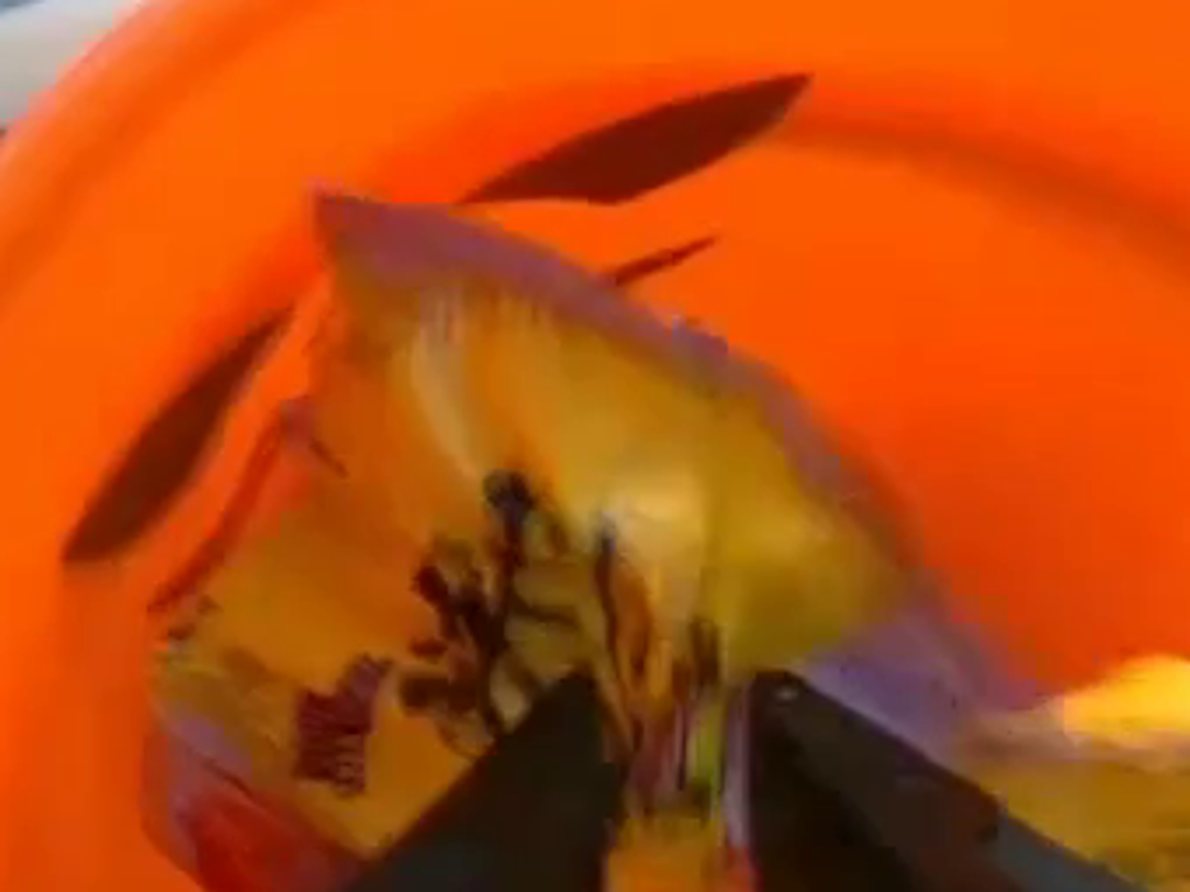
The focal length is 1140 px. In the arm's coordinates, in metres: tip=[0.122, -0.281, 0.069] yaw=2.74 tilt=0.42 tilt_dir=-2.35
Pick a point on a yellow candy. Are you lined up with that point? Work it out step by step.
Yellow candy: at (565, 561)
Spot straight below the gripper: (692, 719)
Error right in the picture: about -0.013 m
Error up in the picture: about 0.015 m
Picture right, in the arm's axes = (cos(yaw), sin(yaw)) = (cos(2.74), sin(2.74)) = (-0.920, 0.391)
Picture up, in the arm's axes = (-sin(yaw), cos(yaw)) = (-0.391, -0.920)
Move = error right * picture right + error up * picture up = -0.013 * (-0.920, 0.391) + 0.015 * (-0.391, -0.920) = (0.006, -0.019) m
New position = tip + move = (0.122, -0.281) + (0.006, -0.019) = (0.128, -0.300) m
Distance to move = sqrt(0.006^2 + (-0.019)^2) = 0.01992 m
Lined up (within 0.02 m)? 0.01992 < 0.02, so yes
